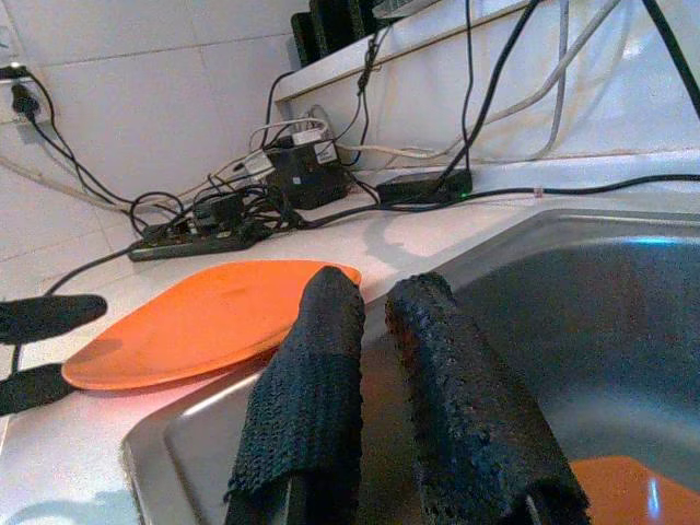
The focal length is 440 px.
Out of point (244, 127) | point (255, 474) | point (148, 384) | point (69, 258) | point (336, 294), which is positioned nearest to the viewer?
point (255, 474)

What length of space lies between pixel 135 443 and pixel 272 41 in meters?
0.855

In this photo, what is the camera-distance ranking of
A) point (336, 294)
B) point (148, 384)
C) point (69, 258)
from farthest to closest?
point (69, 258) > point (148, 384) > point (336, 294)

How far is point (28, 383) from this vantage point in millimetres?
323

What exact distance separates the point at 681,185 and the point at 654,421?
0.671 feet

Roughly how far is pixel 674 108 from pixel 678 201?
0.274 feet

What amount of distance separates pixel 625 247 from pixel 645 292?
0.038 meters

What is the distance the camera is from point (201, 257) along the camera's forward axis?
632 mm

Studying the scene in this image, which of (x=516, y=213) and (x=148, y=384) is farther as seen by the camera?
(x=516, y=213)

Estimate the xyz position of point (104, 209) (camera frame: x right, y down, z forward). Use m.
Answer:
(-0.431, -0.083, 0.770)

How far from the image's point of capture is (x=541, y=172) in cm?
48.6

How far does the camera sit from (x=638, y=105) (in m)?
0.400

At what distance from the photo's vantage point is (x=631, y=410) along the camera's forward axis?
360 millimetres

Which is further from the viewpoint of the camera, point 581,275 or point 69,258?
point 69,258

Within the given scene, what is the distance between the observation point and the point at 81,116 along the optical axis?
2.404 feet

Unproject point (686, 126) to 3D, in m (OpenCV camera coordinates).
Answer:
(0.296, -0.113, 0.378)

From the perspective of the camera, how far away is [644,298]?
1.112ft

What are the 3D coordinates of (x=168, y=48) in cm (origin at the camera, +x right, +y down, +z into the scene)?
(-32.6, -37.9, 79.3)

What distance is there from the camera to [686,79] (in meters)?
0.318

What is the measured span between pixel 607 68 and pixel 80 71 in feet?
2.530

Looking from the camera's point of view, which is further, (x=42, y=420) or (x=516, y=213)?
(x=516, y=213)

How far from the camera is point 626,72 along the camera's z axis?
39.6 cm

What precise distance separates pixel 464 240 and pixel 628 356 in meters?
0.169
